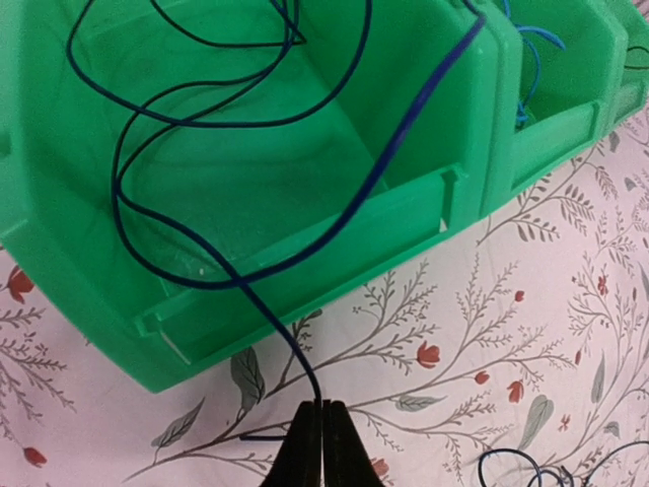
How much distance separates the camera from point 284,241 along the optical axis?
8.7 centimetres

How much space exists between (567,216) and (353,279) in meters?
0.155

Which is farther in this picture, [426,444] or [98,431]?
[426,444]

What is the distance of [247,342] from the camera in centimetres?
9.1

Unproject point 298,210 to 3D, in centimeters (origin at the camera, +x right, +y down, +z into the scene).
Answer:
(-0.9, -1.1, 13.4)

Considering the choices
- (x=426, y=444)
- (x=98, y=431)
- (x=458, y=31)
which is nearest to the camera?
(x=458, y=31)

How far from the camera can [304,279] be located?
0.092m

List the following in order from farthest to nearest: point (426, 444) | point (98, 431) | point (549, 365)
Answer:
point (549, 365) > point (426, 444) > point (98, 431)

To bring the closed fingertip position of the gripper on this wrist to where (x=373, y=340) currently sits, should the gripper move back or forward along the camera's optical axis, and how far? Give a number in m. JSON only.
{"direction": "forward", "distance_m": 0.037}

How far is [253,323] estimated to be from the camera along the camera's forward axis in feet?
0.294

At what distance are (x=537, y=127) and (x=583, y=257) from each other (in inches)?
4.01

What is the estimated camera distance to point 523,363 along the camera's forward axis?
142 mm

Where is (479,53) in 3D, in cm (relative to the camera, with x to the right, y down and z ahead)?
(4.0, -4.7, 7.3)

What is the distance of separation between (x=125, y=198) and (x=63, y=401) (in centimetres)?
8.5

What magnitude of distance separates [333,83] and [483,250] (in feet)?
0.336

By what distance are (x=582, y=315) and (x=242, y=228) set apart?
0.618ft

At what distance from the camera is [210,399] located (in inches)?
4.46

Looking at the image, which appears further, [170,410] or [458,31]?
[170,410]

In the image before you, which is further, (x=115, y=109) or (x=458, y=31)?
(x=115, y=109)

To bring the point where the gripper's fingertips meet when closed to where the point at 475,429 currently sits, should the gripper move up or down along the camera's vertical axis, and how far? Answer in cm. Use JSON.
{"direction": "down", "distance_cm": 3.5}

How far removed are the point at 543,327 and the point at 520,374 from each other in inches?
1.10

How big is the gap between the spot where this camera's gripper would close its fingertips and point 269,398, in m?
0.032

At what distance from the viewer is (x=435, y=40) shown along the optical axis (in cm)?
8.2

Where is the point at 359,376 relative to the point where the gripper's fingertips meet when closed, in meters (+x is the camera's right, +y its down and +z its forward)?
(0.014, 0.002, 0.032)

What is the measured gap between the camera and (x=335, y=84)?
0.460 ft

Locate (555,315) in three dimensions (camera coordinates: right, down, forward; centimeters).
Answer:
(12.4, 4.0, 15.2)

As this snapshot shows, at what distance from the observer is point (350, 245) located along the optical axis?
0.310ft
